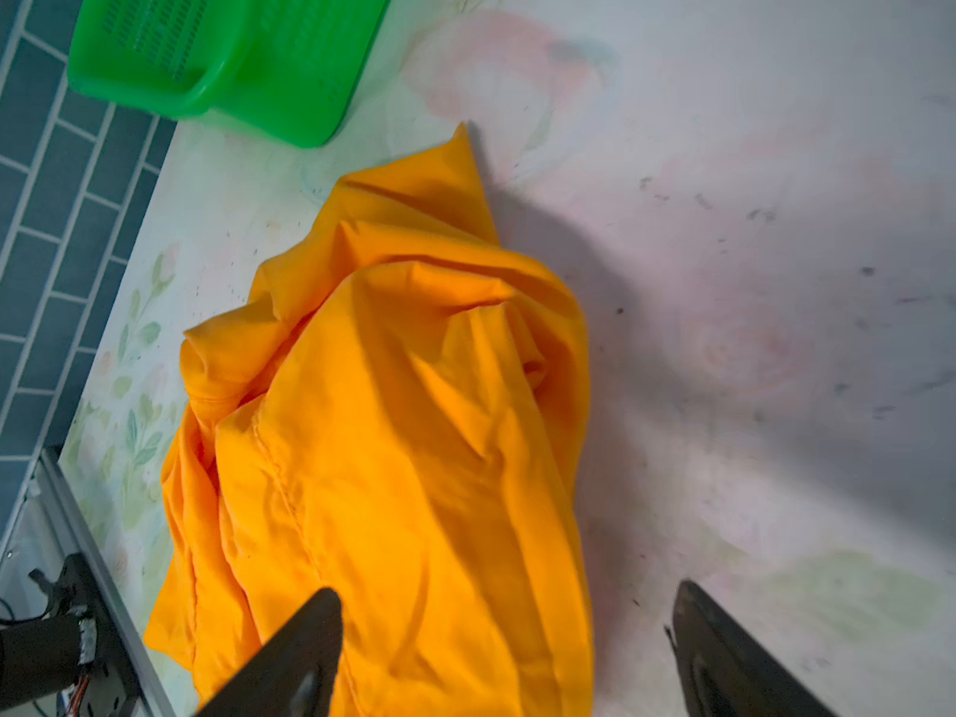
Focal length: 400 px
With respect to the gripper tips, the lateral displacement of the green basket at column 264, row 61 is 15.1 centimetres to the left.
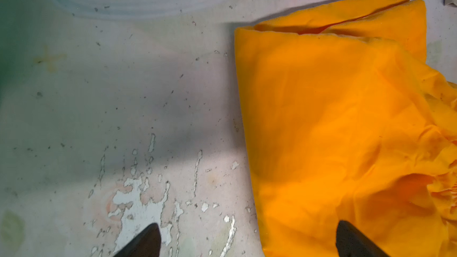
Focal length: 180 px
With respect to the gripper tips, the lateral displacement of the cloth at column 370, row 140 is 12.0 centimetres to the right.
